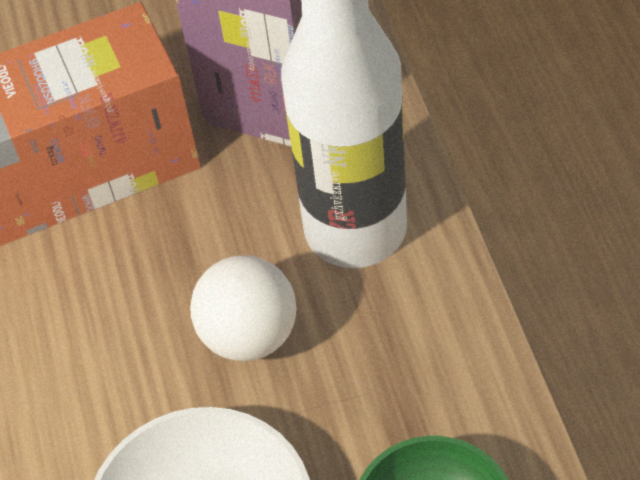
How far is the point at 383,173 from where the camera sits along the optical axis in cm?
74.9

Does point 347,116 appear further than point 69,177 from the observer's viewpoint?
No

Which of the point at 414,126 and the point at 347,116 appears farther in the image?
the point at 414,126

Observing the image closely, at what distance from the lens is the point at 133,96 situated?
786 millimetres

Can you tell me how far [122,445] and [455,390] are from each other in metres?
0.178

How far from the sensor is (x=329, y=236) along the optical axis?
79.3 cm

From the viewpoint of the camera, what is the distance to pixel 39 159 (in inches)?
31.29

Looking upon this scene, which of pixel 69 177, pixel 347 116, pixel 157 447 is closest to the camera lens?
pixel 347 116

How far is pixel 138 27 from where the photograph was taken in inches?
31.82

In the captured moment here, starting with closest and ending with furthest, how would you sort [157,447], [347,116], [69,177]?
[347,116] < [157,447] < [69,177]

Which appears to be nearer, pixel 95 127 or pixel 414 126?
pixel 95 127

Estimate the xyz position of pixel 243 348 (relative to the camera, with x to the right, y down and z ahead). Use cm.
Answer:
(-4.0, 5.7, 75.2)

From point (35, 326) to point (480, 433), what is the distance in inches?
10.08

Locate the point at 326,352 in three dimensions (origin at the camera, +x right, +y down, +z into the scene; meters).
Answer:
(0.004, 0.062, 0.786)

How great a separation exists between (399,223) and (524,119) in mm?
1214

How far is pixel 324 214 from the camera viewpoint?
30.55 inches

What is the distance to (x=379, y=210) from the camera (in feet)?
2.538

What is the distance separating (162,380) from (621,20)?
1.441 metres

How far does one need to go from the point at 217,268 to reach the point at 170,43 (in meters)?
0.215

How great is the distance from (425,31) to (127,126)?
4.357 feet

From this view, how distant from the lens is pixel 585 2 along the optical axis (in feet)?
6.863

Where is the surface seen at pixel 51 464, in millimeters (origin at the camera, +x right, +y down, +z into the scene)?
(-142, 119, 761)

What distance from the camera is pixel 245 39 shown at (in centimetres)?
79.3
